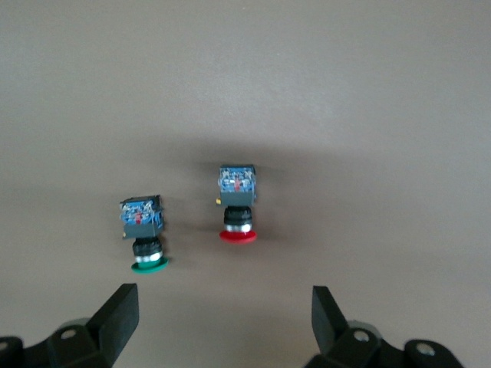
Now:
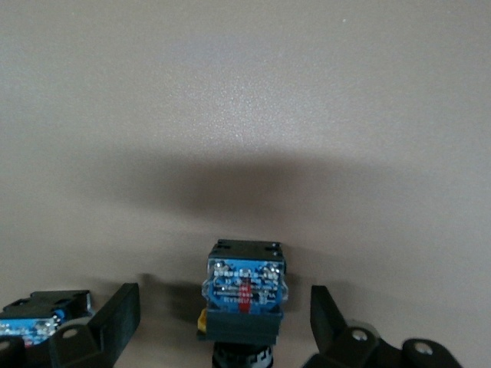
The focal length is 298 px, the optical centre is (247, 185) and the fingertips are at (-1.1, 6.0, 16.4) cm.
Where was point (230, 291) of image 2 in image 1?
[230, 182]
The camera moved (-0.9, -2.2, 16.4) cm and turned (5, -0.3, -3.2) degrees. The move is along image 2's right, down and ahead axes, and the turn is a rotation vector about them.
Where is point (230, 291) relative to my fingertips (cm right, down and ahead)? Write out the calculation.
In image 1: (230, 182)
Lens distortion: small
Without the rotation = (230, 182) rotated by (-5, 0.3, 3.2) degrees = (231, 207)
Disparity in y = 207 - 291 = -84 px
Pixels from centre = 207 - 185 = 22 px
Depth = (focal length × move down - pixels from centre × move ahead) / disparity = (298 × (-2.2) - 22 × 16.4) / (-84) = (-655.6 - 360.8) / (-84) = -1016.4 / (-84) = 12.1 cm
Right of the camera = (x - centre x) × depth / focal length = (230 - 247) × 12.1 / 298 = -0.7 cm
Down from the camera = (y - centre y) × depth / focal length = (291 - 185) × 12.1 / 298 = 4.3 cm
From the fingertips = (right, down, depth) - fingertips = (-0.7, 4.3, 12.1) - (-1.1, 6.0, 16.4) = (0.4, -1.7, -4.3) cm
Would closing now pinch that exact spot? no
